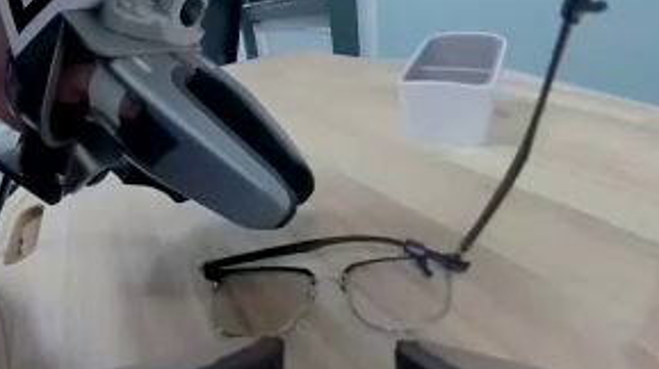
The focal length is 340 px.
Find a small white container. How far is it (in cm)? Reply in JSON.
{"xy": [448, 85], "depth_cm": 29.9}
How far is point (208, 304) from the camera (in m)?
0.181
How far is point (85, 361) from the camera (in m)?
0.146
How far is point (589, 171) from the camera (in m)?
0.251
